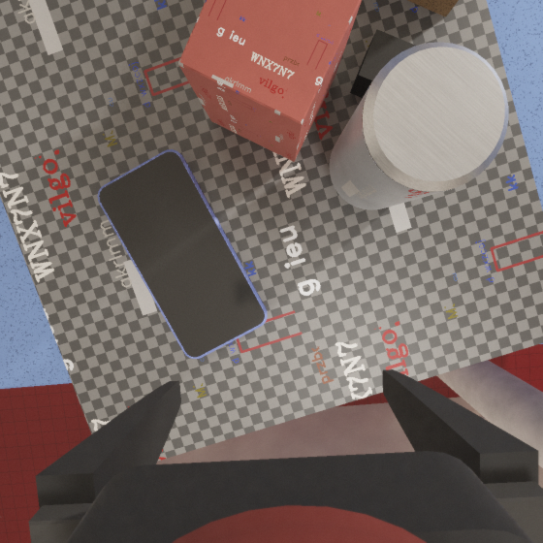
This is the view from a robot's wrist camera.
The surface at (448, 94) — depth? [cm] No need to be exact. About 16 cm from the camera.
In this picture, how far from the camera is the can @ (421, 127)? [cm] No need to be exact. It's about 17 cm away.
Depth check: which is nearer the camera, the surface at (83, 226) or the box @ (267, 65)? The box @ (267, 65) sits closer.
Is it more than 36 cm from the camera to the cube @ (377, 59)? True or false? false
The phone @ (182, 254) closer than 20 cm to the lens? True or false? false
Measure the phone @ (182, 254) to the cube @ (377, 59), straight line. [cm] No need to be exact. Best guess: 19 cm.
